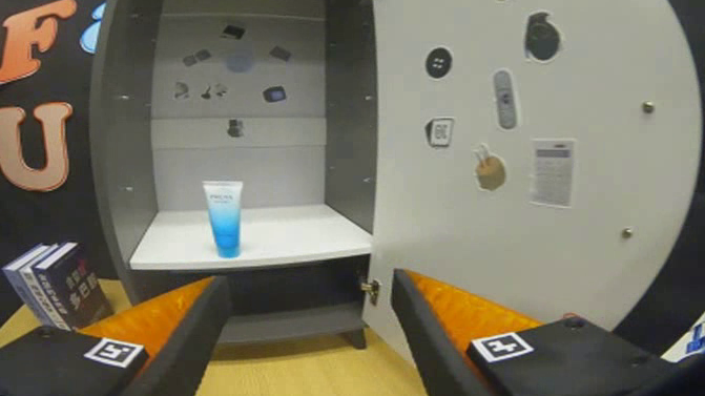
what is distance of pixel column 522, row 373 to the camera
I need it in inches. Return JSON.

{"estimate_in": 2.7}

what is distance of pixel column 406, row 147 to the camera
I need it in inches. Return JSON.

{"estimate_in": 16.2}

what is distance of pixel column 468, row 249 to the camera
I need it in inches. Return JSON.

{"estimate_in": 13.4}

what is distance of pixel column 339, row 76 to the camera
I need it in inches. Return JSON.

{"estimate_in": 23.6}

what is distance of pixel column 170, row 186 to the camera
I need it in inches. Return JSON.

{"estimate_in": 24.1}

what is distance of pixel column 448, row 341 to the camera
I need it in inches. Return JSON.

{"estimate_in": 3.8}

